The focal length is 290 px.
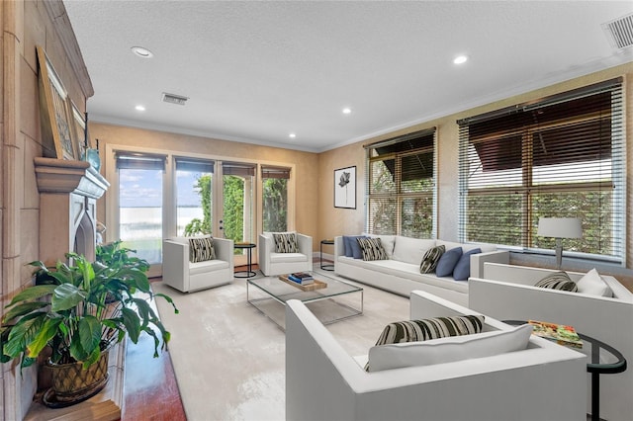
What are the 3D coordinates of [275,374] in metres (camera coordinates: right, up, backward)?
(-0.30, -1.21, -2.15)

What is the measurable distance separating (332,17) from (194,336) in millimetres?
2998

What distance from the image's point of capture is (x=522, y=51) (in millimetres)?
2697

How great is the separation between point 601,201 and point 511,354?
2.93 metres

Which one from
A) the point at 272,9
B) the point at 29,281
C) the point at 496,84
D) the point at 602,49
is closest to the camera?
the point at 29,281

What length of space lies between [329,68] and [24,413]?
3.33m

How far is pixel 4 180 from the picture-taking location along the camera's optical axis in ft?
4.43

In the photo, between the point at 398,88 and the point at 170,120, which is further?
the point at 170,120

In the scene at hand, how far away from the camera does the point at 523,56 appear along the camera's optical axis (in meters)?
2.79

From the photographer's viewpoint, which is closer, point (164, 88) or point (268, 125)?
point (164, 88)

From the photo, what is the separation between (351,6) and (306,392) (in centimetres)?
241

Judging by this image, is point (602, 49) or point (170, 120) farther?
point (170, 120)

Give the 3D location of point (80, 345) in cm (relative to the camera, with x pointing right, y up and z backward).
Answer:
(-111, -64, -138)

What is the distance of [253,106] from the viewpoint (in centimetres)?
412

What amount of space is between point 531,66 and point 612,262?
2.11 metres

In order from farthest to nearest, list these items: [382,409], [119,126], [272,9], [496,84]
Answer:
[119,126], [496,84], [272,9], [382,409]

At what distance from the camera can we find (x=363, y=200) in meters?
5.85

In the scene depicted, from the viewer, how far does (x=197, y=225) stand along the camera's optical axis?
17.7 feet

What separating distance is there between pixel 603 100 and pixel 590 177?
0.77 metres

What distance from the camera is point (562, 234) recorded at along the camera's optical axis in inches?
106

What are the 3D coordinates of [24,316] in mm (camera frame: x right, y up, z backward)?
(-1376, -501, -1378)

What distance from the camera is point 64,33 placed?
2279 millimetres

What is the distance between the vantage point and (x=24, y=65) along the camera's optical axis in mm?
1539
